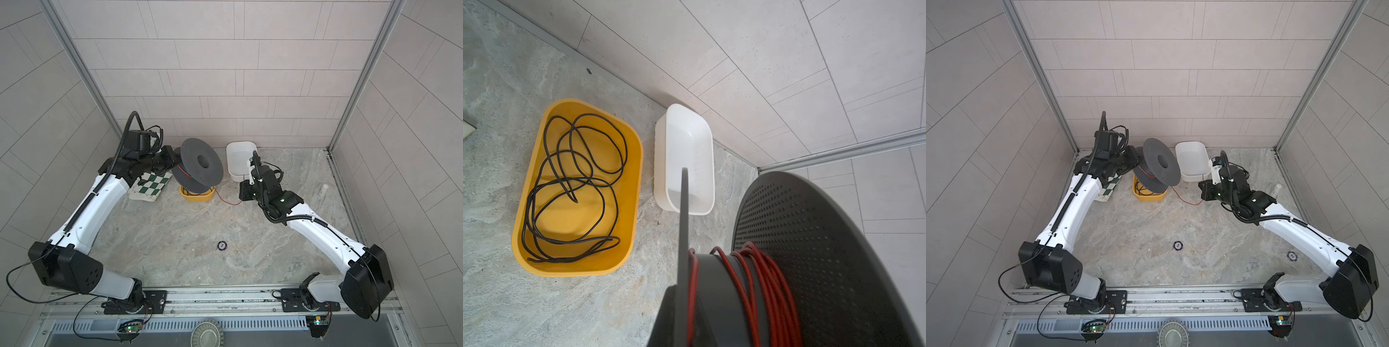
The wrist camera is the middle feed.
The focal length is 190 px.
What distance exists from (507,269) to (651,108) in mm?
403

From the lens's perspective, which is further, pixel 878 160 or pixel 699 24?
pixel 878 160

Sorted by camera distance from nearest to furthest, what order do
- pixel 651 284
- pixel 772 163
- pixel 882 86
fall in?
pixel 651 284
pixel 882 86
pixel 772 163

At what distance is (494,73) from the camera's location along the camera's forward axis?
27.5 centimetres

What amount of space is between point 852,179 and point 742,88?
1.711 ft

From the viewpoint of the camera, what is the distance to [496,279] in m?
0.230

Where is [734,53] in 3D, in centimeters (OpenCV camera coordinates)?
(7.7, -22.6, 41.6)

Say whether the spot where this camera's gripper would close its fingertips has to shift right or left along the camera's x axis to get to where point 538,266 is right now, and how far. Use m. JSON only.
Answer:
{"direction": "left", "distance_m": 0.195}

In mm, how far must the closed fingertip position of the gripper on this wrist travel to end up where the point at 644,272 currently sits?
345

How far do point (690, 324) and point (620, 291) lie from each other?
354mm

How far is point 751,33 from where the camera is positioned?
37.8 cm

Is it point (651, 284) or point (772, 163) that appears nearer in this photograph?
point (651, 284)

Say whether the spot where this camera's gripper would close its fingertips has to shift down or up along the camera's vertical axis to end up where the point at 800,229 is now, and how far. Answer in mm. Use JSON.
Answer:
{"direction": "up", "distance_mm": 29}

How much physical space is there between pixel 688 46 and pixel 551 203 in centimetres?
36.9

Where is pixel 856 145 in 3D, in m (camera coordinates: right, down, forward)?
(0.542, -0.086, 0.716)

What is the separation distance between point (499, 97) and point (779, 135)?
2.332ft

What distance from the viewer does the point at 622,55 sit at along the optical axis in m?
0.412

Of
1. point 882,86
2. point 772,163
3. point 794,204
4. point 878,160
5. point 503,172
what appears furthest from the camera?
point 772,163

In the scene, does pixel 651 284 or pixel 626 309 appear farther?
pixel 651 284

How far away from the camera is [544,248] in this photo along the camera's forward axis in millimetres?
268

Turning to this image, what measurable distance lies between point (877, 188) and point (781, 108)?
414mm

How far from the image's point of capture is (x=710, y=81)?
0.481 meters

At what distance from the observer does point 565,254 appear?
28.7cm

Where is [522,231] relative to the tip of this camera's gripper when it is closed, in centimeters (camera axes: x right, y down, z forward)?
(-21.5, 1.4, 13.8)

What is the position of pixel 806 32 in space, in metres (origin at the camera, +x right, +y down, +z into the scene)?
(0.197, -0.233, 0.379)

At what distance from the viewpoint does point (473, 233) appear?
22.3cm

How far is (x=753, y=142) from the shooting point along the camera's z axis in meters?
0.734
